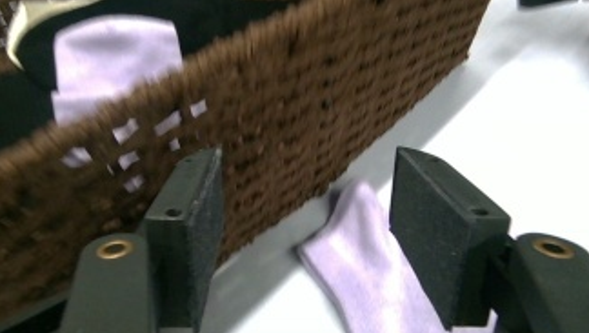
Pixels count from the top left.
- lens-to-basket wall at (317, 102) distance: 6.8 inches
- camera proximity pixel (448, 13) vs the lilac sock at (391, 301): the lilac sock at (391, 301)
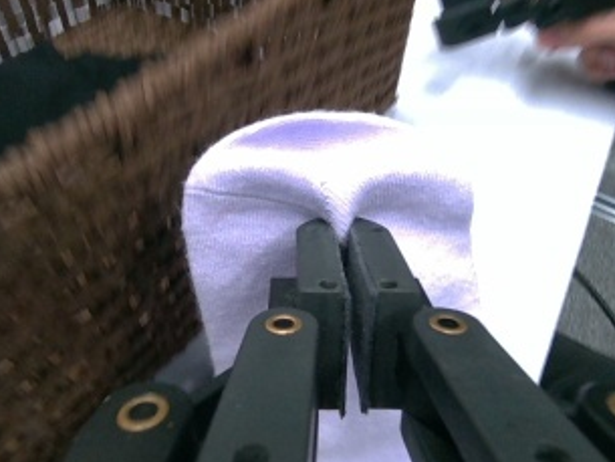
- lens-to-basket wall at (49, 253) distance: 4.0 inches
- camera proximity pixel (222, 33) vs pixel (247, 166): pixel (247, 166)
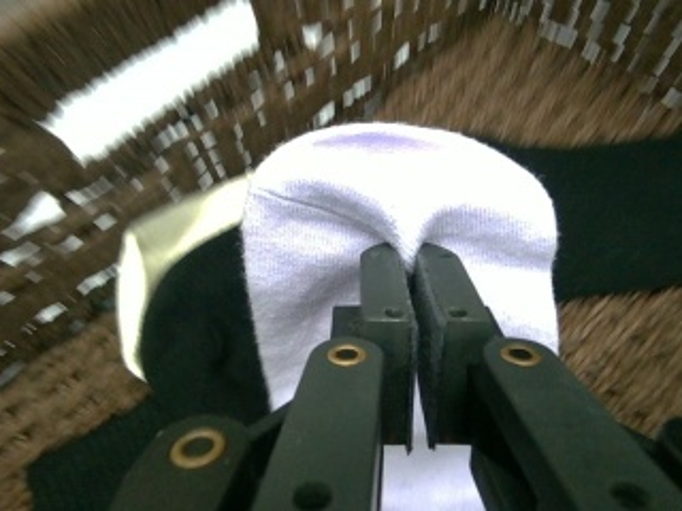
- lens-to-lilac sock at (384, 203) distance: 4.1 inches
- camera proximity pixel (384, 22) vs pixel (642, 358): pixel (642, 358)
